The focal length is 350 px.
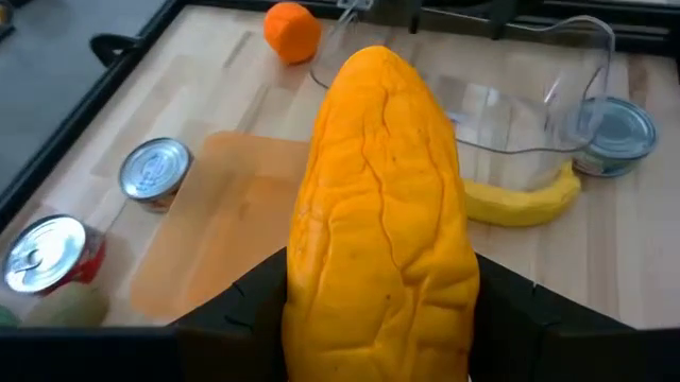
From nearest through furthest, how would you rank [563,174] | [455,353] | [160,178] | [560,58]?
[455,353]
[563,174]
[160,178]
[560,58]

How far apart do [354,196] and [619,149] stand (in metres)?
0.376

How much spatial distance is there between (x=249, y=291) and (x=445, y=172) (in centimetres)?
5.1

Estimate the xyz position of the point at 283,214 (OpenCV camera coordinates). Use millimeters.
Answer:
(-65, 23, 378)

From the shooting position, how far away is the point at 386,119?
0.086 metres

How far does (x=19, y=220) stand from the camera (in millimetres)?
411

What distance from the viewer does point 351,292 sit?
70mm

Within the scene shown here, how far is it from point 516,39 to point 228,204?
43.7cm

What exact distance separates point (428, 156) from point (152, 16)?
658mm

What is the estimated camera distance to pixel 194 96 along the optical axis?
0.481m

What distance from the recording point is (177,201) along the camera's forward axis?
0.382 meters

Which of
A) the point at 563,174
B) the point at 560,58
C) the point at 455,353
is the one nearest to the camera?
the point at 455,353

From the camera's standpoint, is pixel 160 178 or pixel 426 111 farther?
pixel 160 178

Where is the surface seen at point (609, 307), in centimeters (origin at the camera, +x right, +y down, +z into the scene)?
(23.4, 10.0, 29.9)

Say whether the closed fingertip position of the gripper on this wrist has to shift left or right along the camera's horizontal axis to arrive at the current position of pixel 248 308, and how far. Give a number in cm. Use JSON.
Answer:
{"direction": "left", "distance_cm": 2.8}

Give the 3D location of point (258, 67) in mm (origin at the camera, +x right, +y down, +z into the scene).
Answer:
(-122, -184, 497)

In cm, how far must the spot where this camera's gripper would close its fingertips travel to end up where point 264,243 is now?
27.3

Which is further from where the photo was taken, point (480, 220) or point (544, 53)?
point (544, 53)

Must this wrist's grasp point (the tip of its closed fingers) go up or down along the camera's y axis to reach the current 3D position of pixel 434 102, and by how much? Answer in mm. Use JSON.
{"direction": "up", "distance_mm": 44}

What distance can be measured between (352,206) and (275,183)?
33.1 cm

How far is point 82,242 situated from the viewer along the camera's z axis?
0.354m

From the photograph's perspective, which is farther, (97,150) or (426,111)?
(97,150)

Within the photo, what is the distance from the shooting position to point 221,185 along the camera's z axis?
0.397m

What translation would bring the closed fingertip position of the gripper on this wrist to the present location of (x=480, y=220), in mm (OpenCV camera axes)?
(128, 7, 233)

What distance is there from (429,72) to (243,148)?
0.264 m

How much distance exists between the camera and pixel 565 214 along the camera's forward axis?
34.2 centimetres

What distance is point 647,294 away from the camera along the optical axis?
0.984 feet
